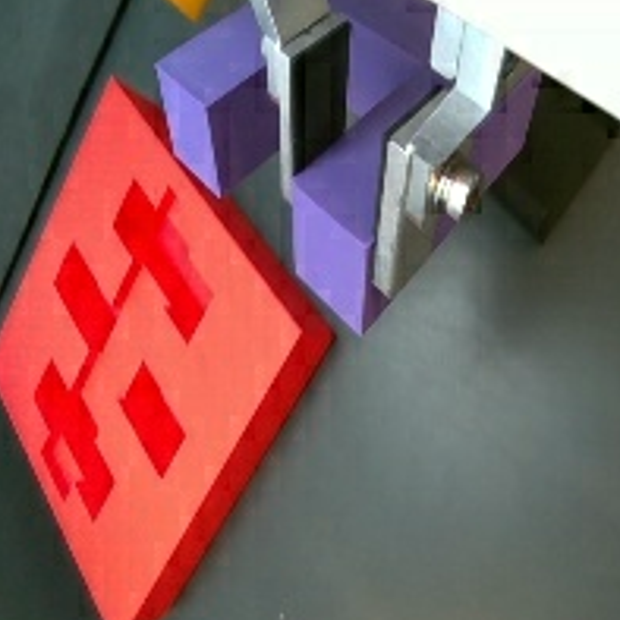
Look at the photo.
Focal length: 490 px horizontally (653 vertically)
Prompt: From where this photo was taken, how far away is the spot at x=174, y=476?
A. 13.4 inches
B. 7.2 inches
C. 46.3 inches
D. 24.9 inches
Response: A

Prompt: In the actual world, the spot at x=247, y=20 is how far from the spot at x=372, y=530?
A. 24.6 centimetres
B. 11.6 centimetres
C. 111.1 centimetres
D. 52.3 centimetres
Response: A

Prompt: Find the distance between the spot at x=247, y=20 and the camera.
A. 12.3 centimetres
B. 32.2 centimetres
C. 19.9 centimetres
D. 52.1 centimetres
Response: C

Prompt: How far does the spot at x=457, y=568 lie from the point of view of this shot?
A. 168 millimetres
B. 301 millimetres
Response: B

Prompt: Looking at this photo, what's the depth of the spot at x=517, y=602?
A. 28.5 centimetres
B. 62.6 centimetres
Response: A

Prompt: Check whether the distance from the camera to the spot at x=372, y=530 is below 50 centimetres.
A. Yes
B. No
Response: A

